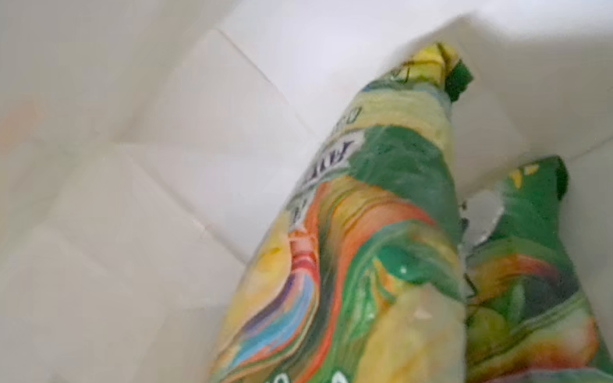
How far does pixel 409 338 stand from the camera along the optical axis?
8.4 cm

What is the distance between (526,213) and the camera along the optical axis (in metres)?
0.155

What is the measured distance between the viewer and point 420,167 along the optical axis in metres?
0.115

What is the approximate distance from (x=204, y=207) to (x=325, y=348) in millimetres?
128

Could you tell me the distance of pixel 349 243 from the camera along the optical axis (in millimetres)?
107

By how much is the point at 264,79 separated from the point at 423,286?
0.354 ft

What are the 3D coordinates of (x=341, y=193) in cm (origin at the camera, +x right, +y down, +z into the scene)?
(0.8, 0.1, 11.7)

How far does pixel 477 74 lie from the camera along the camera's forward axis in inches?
6.58

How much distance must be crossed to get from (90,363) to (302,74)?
4.40 inches

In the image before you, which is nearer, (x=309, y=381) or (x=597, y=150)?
(x=309, y=381)

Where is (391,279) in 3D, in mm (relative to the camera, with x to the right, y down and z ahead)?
(15, 15, 93)

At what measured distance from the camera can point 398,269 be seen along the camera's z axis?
94 mm

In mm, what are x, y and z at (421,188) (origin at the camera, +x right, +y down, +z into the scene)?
(24, 0, 110)

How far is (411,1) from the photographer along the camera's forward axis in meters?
0.154

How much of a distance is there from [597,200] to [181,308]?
0.491 feet

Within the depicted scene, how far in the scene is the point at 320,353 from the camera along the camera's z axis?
9.9 cm

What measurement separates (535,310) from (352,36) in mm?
91

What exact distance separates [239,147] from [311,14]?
5.7cm

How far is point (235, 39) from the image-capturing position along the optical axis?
6.67 inches
